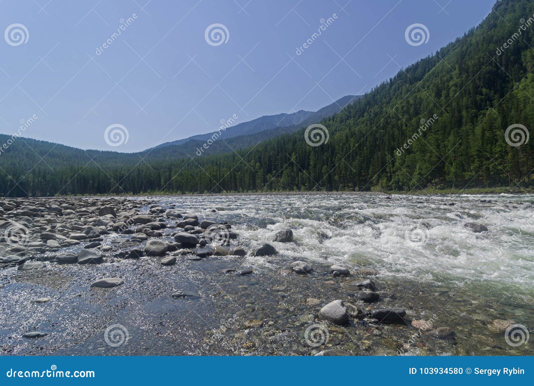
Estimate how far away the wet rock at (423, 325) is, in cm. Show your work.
Edges: (411, 323), (432, 327)
Actual size ≈ 40.6 cm
Size in the image = √((432 − 411)² + (327 − 323)²) = 21 px
Focal length ≈ 250 px
Distance from the camera = focal length × actual size / size in the image = 250 × 40.6 / 21 = 483.3 cm
